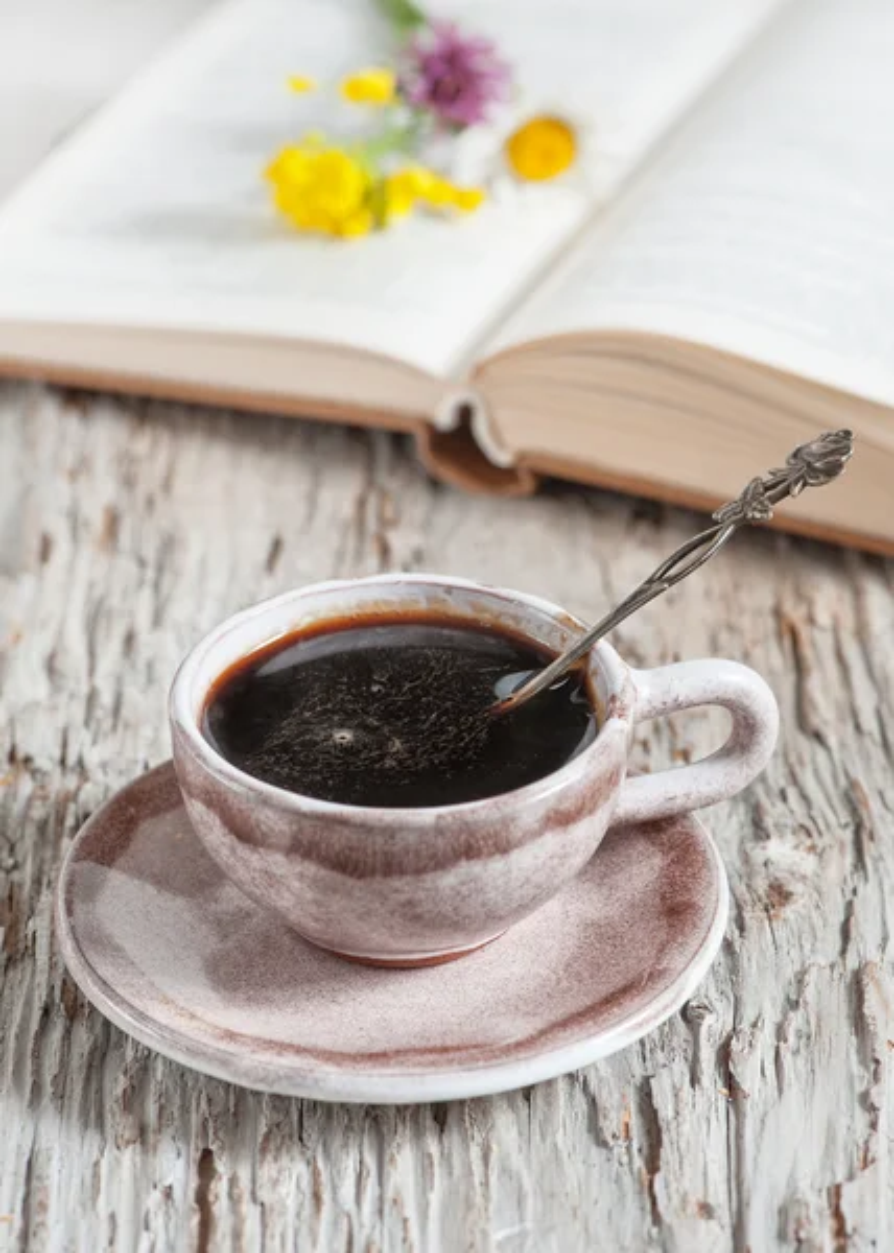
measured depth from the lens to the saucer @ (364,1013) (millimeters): 485
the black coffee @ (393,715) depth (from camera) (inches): 19.8
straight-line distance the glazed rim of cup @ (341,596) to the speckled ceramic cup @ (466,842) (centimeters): 8.0
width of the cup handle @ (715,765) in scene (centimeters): 3.3
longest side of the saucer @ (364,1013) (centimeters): 12.5
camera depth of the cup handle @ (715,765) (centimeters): 52.5
